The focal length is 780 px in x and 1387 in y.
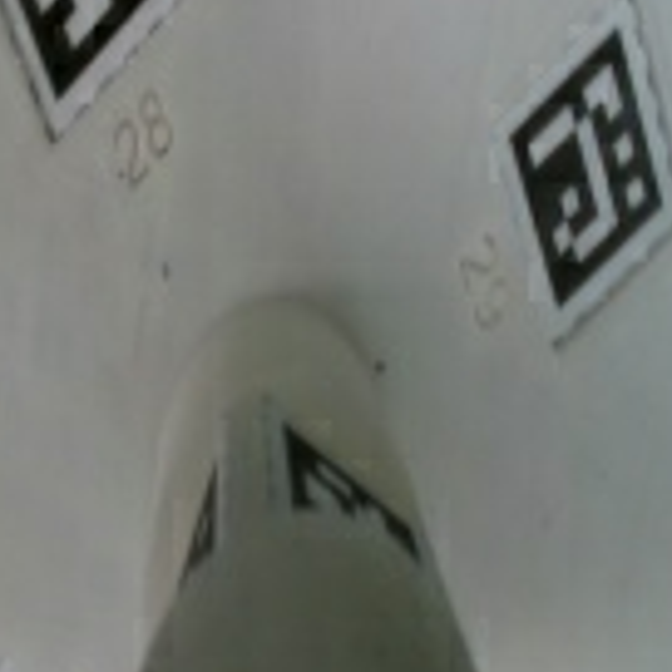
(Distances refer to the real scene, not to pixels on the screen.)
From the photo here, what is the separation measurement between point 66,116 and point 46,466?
0.114ft

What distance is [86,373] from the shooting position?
0.431 ft

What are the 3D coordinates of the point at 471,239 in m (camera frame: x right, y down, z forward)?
(0.023, -0.009, 0.138)

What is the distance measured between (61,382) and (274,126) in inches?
1.74

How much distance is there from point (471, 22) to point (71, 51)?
0.07m

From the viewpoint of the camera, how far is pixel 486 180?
0.450 ft

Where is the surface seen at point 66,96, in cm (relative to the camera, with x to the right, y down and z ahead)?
(-4.4, -2.2, 12.5)

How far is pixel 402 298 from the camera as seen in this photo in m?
0.14

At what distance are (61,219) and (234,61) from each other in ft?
0.11

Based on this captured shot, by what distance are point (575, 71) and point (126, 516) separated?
0.09 m

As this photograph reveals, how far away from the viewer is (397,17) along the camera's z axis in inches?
5.17

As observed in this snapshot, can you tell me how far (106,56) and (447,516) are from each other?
2.95 inches

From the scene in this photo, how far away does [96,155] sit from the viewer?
0.417ft

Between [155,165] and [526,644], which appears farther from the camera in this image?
[526,644]

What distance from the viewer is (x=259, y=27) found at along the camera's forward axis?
12.8 cm

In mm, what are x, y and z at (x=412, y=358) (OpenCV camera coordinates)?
(13, 2, 140)

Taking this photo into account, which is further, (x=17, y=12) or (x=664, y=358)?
(x=664, y=358)

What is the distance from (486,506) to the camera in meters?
0.14

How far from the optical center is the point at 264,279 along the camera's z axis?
0.13 metres

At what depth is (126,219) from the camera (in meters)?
0.13
